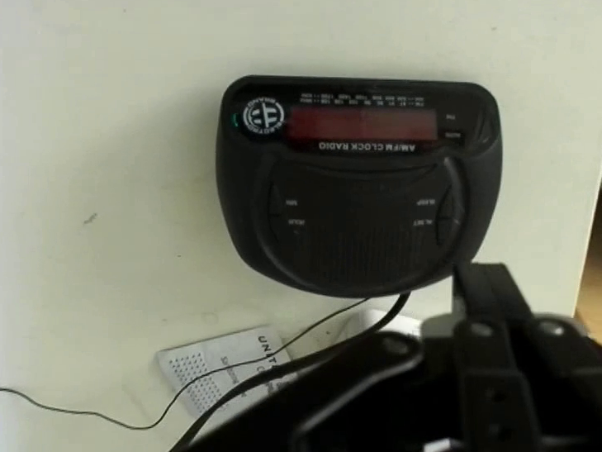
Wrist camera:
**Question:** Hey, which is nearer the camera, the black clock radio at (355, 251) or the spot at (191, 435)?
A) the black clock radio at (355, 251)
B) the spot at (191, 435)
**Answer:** A)

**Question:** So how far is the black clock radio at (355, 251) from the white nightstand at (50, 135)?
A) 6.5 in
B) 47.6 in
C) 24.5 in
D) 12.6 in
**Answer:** A)

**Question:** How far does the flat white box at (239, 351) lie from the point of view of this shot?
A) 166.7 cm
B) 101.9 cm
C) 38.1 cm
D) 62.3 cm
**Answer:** C)

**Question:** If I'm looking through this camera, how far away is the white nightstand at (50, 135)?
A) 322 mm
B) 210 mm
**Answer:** A)

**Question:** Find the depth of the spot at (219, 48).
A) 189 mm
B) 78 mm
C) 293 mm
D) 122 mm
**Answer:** C)

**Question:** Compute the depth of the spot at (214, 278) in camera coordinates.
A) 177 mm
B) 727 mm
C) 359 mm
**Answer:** C)

